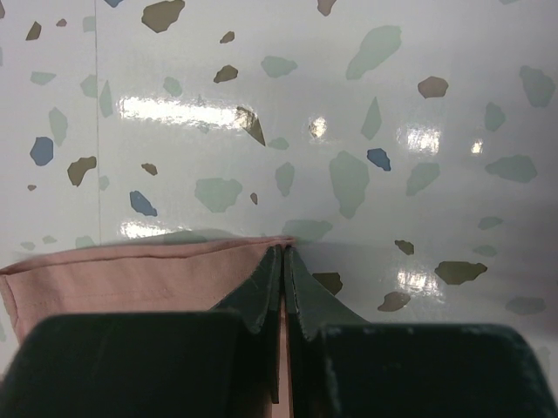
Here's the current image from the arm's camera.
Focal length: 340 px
the surface at (202, 232) distance from lens (inches): 6
depth of the surface at (357, 282) (inches): 6
the surface at (307, 132) observed depth (inches): 5
sensor-to-surface at (182, 155) distance (inches): 6
